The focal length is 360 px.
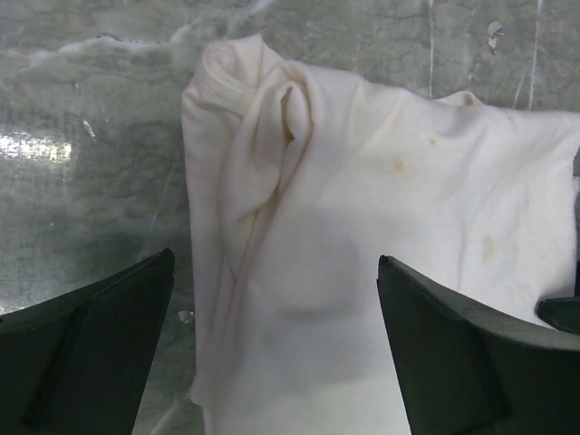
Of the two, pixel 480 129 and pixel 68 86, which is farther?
pixel 480 129

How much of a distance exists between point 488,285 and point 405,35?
157 millimetres

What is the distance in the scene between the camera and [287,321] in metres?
0.162

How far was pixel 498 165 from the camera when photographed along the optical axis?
0.200 metres

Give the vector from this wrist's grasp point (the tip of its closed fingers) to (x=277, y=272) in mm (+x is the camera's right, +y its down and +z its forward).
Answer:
(1, 5, 8)

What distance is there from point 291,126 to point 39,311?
10.6 centimetres

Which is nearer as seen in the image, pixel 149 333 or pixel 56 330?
pixel 56 330

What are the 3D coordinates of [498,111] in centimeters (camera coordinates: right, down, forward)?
(11.4, -5.9, 19.1)

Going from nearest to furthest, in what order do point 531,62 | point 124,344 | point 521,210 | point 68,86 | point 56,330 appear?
point 56,330, point 124,344, point 68,86, point 521,210, point 531,62

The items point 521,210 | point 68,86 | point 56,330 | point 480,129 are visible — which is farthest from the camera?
point 521,210

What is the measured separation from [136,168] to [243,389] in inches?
4.24

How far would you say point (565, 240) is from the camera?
0.768ft

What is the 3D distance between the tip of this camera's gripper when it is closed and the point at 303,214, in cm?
2.5

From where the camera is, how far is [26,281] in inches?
5.50

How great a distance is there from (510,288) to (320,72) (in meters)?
0.183

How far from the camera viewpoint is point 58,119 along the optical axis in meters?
0.137

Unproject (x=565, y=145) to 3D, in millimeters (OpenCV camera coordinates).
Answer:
(177, -48, 225)

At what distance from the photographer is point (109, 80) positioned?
142 mm

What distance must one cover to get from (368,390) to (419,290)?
104mm

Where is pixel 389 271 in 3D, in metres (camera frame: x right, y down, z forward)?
(0.038, 0.019, 0.132)

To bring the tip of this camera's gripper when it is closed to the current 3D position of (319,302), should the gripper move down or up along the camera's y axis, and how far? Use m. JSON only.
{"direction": "down", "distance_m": 0.021}

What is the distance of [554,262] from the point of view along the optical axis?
0.762ft

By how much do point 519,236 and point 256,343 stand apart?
0.180m

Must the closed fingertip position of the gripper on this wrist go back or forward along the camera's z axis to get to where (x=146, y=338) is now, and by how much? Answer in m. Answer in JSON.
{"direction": "back", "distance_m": 0.027}

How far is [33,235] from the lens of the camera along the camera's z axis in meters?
0.139

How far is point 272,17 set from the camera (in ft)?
0.546

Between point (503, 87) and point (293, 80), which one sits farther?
point (503, 87)
